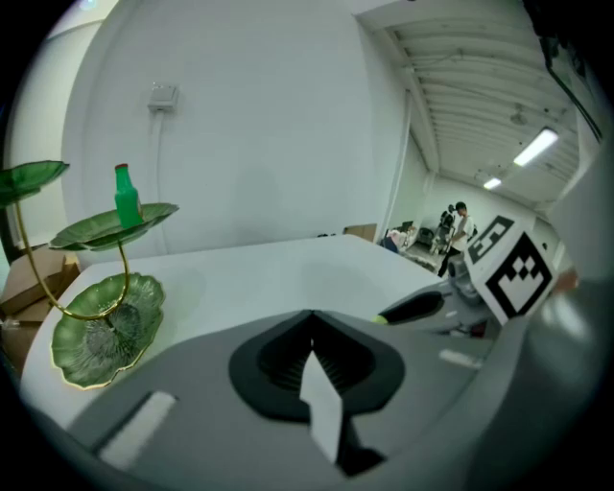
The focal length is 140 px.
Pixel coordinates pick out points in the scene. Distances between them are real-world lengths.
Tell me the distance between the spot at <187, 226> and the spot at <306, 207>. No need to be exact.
I get 55 cm.

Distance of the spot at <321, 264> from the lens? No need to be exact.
It's 45 cm away.

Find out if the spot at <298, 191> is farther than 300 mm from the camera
Yes

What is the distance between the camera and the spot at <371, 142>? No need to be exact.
It's about 93 cm away.

